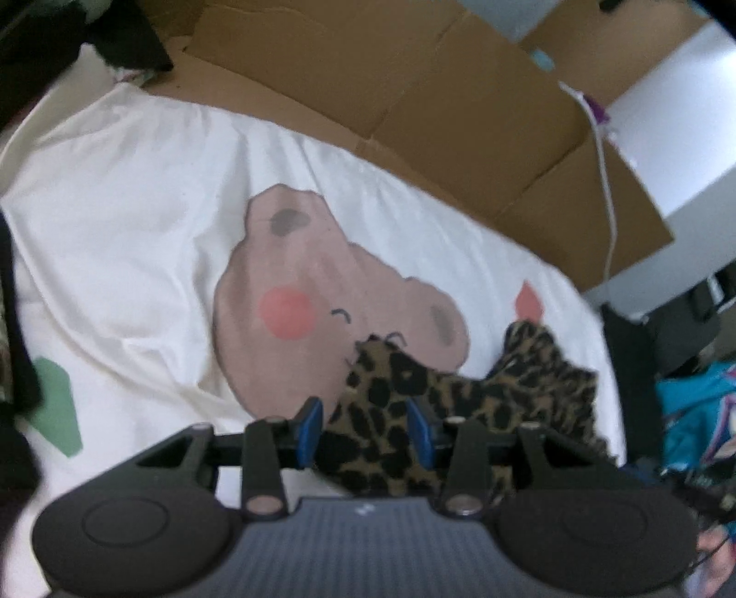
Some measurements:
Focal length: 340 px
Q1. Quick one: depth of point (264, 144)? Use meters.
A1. About 0.253 meters

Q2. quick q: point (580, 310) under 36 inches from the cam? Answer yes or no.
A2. Yes

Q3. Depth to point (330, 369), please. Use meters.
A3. About 0.210 meters

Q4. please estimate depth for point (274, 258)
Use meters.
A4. About 0.217 meters

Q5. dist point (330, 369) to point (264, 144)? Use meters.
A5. About 0.196 meters

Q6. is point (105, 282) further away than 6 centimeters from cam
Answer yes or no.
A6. Yes

